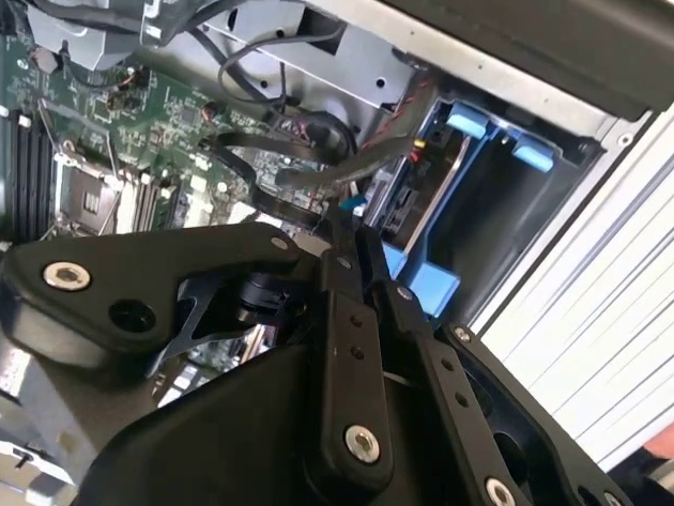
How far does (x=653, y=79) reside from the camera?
146mm

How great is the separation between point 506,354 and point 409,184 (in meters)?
0.281

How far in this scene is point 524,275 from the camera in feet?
0.633

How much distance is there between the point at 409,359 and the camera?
0.100 m

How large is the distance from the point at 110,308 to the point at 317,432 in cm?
3.9

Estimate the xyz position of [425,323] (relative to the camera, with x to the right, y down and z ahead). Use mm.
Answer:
(24, 19, 116)

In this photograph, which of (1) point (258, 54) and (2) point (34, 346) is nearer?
(2) point (34, 346)

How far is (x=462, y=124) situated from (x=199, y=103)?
244mm

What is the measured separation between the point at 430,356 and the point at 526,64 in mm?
118

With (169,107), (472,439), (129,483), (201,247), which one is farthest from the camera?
(169,107)

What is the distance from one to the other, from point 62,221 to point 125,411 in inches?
17.12

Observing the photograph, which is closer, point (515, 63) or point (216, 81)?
point (515, 63)

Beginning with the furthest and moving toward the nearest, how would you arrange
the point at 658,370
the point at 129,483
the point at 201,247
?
the point at 658,370 → the point at 201,247 → the point at 129,483

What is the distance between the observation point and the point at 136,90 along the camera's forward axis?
347 millimetres

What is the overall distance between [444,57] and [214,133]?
0.790 feet

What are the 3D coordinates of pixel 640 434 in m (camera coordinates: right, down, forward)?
(0.305, 0.183, 0.422)

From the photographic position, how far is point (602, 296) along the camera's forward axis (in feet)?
1.183

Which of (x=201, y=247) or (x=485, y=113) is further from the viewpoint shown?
(x=485, y=113)

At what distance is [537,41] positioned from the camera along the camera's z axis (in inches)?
5.83

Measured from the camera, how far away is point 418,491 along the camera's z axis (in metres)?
0.069

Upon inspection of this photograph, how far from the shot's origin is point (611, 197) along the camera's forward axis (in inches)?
12.70

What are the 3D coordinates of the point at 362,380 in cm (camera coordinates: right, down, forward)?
(0.5, 2.3, 7.8)

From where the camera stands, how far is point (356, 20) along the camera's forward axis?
15.8 cm
